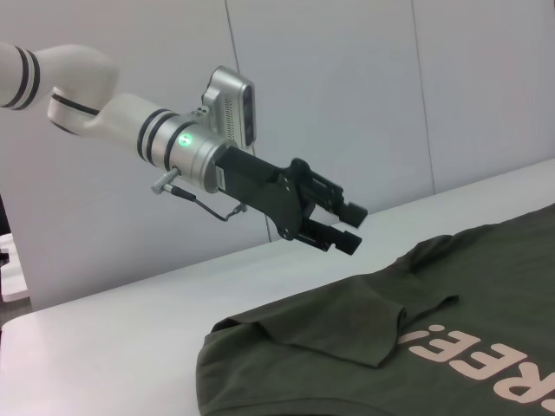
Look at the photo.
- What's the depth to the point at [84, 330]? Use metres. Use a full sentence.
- The camera is separated from the point at [84, 330] by 0.645 metres.
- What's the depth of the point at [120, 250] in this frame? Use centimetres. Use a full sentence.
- From where the picture was taken, the point at [120, 250] is about 84.8 centimetres away.
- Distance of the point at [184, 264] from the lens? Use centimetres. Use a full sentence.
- Along the camera's viewing axis, the point at [184, 264] is 89.4 centimetres out.
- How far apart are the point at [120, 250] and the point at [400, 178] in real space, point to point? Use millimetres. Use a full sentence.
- Measured in 3D, the distance from the point at [120, 250] to the point at [400, 178] is 561 millimetres.
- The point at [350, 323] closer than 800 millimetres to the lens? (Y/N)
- Y
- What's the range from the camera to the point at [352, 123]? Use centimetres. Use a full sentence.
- Measured from the camera, the point at [352, 123] is 101.2 centimetres away.
